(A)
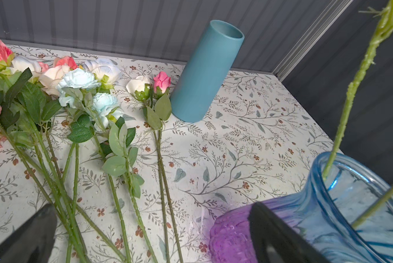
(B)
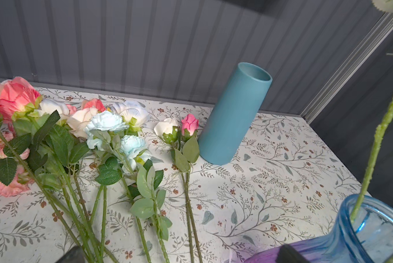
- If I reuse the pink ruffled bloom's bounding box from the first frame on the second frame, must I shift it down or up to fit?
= down
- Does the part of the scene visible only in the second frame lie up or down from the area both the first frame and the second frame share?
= up
